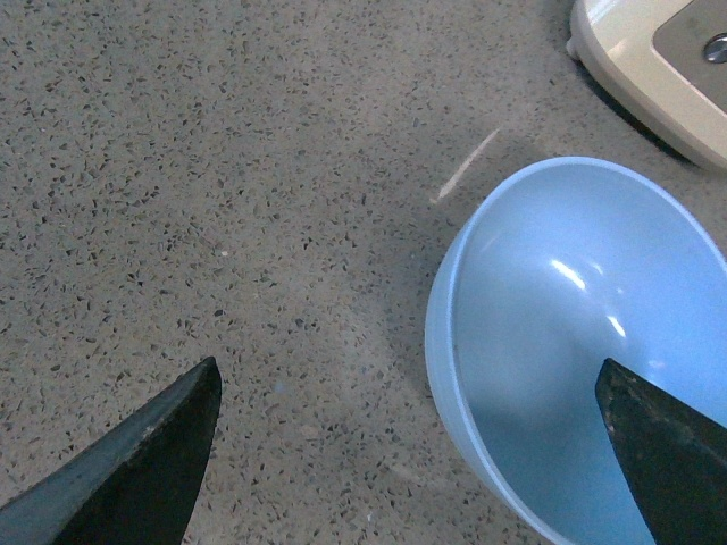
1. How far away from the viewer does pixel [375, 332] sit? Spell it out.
Eighteen centimetres.
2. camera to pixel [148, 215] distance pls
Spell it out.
Sixteen centimetres.
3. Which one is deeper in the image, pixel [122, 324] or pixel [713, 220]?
Pixel [713, 220].
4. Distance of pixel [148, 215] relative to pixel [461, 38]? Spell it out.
Eighteen centimetres.
